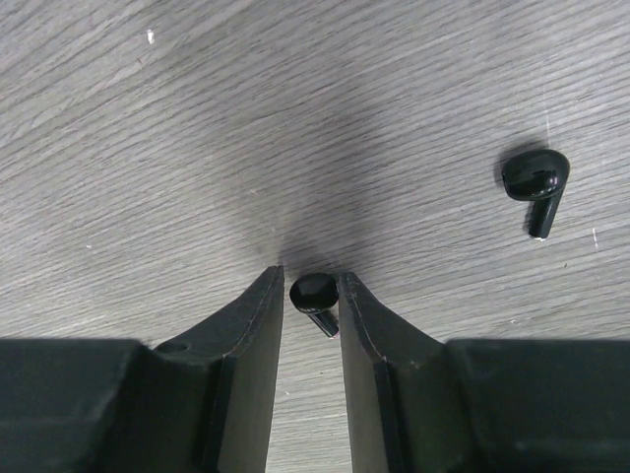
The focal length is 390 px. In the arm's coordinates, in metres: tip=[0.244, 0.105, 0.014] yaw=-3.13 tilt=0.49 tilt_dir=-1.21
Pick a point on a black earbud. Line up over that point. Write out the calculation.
Black earbud: at (535, 174)
Going straight down, the gripper lands at: (309, 282)
Gap right in the picture: about 0.070 m
Gap up in the picture: about 0.048 m
Picture right, in the arm's axes = (cos(yaw), sin(yaw)) = (cos(-3.13), sin(-3.13)) = (-1.000, -0.012)
Picture up, in the arm's axes = (-sin(yaw), cos(yaw)) = (0.012, -1.000)
Move = gap right * picture right + gap up * picture up = 0.070 * (-1.000, -0.012) + 0.048 * (0.012, -1.000) = (-0.069, -0.049) m
Target = tip + move = (0.244, 0.105) + (-0.069, -0.049) = (0.175, 0.056) m
Distance to move = sqrt((-0.069)^2 + (-0.049)^2) = 0.085 m
Lined up already (within 0.02 m)? 0.085 >= 0.02, so no
